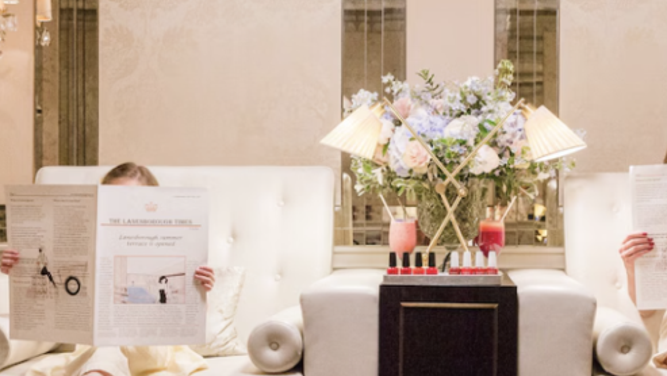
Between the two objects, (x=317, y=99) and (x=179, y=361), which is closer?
(x=179, y=361)

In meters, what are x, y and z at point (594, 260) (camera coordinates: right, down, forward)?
(0.97, 0.27, 3.33)

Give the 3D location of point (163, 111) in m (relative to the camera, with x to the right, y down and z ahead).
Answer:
(-0.70, -0.32, 3.94)

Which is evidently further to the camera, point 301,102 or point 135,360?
point 301,102

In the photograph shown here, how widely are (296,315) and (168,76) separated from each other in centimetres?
139

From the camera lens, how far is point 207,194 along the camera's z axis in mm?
2652

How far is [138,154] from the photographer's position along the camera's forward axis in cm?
395

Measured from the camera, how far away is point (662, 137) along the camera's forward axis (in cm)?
366

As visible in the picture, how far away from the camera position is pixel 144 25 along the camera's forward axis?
156 inches

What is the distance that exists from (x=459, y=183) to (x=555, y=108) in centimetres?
84

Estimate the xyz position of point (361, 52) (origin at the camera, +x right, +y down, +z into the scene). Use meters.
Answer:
(0.12, -0.56, 3.81)

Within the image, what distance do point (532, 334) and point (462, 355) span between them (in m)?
0.23

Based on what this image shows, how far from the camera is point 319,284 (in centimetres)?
295

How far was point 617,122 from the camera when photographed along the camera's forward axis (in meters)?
3.69

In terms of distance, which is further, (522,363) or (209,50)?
(209,50)

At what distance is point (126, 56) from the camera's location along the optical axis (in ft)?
13.0

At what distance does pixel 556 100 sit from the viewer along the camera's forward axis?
371 centimetres

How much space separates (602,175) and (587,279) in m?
0.40

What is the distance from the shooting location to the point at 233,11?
391cm

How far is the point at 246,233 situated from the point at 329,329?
2.40 ft

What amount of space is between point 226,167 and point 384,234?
706 millimetres
